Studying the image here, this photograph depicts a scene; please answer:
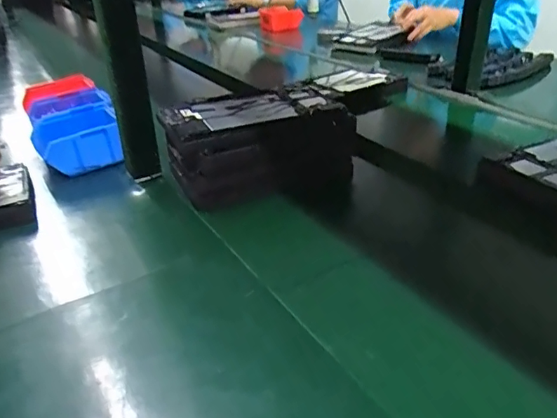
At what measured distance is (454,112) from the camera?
1.015 meters

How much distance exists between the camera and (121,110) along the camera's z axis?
0.702 m

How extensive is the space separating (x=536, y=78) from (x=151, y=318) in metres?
1.007

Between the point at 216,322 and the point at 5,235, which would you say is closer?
the point at 216,322

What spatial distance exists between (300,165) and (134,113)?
0.837 feet

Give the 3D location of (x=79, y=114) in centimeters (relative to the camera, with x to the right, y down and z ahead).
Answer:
(-33.2, -15.8, 81.8)

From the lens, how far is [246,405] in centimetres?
37.7

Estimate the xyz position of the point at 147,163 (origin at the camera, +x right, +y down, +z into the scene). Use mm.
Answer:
(-212, -74, 792)

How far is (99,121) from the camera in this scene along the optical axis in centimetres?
79.5

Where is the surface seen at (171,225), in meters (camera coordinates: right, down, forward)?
(-0.132, 0.020, 0.603)

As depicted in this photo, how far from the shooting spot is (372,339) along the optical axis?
449 millimetres

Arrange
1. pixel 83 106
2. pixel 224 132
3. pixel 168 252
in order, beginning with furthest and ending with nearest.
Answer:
pixel 83 106
pixel 224 132
pixel 168 252

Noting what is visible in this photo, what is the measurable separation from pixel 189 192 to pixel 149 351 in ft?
0.896

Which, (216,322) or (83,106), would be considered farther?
(83,106)

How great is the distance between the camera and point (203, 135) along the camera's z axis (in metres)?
0.646

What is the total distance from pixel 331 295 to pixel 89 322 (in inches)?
9.30

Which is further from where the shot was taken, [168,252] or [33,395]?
[168,252]

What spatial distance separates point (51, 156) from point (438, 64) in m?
0.879

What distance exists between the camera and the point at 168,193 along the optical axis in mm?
673

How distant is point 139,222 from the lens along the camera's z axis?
0.617 metres

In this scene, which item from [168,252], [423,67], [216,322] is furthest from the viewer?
[423,67]

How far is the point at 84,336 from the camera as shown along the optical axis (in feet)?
1.473

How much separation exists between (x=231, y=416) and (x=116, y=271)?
233 millimetres
